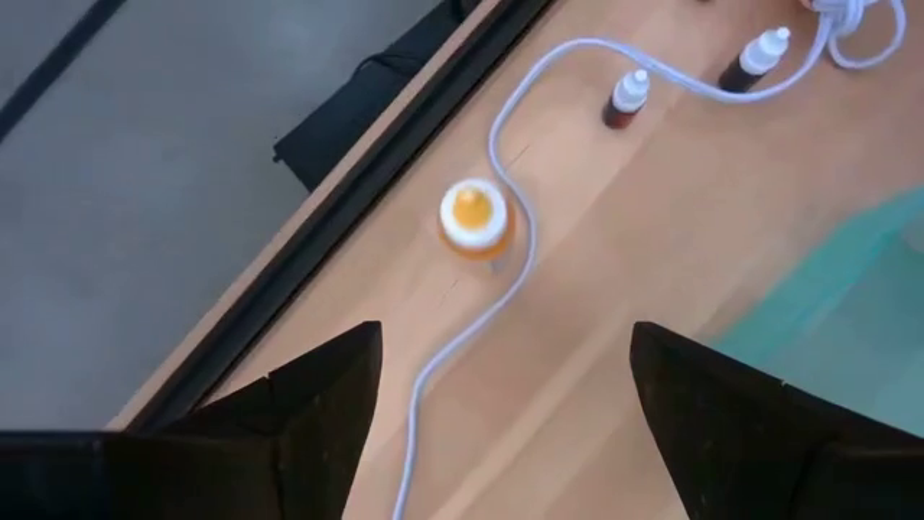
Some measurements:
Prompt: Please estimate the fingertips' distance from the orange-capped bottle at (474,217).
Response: Estimated at 80 mm.

